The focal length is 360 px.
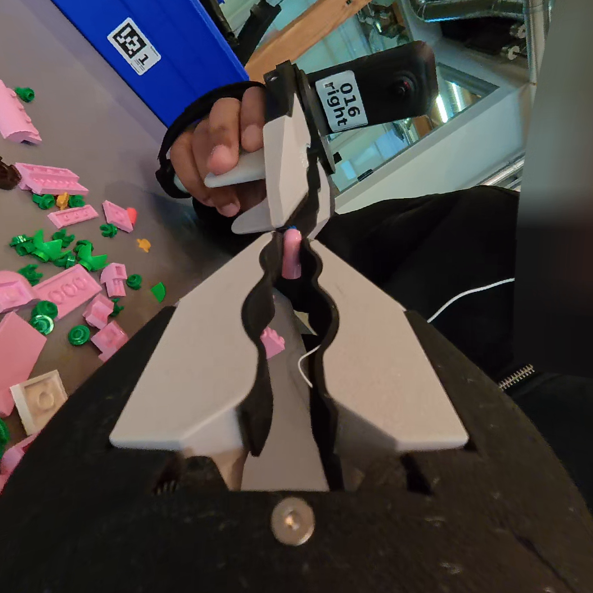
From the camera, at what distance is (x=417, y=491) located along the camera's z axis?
0.06 metres

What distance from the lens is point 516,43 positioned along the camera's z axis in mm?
2892

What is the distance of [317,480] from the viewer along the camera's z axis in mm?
271

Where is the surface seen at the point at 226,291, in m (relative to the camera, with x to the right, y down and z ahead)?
(-0.020, -0.002, 0.101)

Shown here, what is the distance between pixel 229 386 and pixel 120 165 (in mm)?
247

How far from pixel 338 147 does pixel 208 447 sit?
4697mm

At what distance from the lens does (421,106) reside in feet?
0.79

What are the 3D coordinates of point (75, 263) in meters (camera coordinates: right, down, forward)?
(-0.103, -0.016, 0.168)

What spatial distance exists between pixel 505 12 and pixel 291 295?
3586 mm

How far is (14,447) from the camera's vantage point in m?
0.10

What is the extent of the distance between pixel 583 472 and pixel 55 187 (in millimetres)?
367

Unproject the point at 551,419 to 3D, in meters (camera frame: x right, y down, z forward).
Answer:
(0.190, 0.090, 0.277)

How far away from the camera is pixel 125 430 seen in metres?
0.07

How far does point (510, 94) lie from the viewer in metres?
2.82

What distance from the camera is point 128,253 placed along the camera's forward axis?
212 millimetres

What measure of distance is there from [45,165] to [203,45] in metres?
0.25

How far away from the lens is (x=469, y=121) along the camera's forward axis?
2925 millimetres
